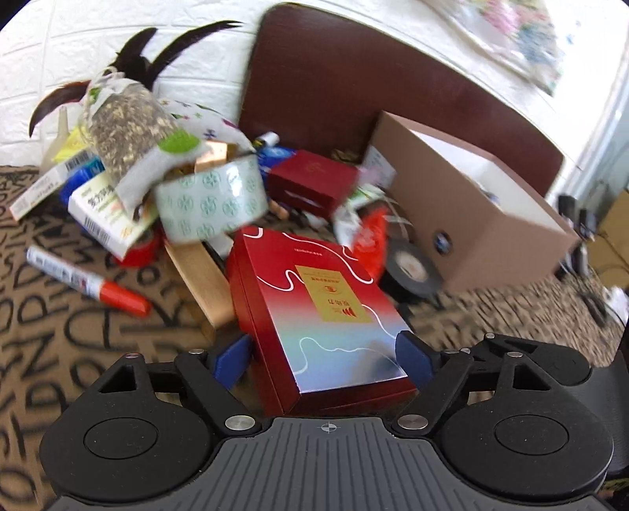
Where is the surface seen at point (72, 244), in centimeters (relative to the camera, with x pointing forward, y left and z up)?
(19.8, 23.5, 2.0)

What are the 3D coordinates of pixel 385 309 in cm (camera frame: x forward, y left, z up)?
(17.4, -3.6, -2.6)

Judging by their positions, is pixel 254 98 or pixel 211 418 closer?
pixel 211 418

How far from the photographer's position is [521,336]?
0.304 meters

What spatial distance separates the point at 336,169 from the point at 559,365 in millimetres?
285

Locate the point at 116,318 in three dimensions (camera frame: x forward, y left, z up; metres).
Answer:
(0.173, 0.153, -0.038)

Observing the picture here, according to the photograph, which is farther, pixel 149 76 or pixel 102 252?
pixel 149 76

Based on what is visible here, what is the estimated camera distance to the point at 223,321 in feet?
0.615

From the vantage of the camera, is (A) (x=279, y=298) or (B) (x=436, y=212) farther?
(B) (x=436, y=212)

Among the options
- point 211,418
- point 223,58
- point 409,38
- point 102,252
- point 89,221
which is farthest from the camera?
point 409,38

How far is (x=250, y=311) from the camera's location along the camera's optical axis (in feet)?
0.491

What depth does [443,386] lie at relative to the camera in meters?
0.074

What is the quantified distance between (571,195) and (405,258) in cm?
100.1

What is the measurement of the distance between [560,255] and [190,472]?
54.0cm

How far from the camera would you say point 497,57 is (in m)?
0.378

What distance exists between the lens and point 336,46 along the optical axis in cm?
32.6

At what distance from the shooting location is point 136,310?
17.8 cm

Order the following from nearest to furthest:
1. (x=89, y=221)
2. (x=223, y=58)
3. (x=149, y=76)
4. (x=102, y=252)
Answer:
(x=89, y=221) → (x=102, y=252) → (x=149, y=76) → (x=223, y=58)

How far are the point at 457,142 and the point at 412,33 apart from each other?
0.733 feet

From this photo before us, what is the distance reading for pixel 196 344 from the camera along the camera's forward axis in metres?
0.187

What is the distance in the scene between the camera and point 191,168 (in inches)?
7.71

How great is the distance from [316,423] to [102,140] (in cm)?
24.4

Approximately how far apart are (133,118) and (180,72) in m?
0.198
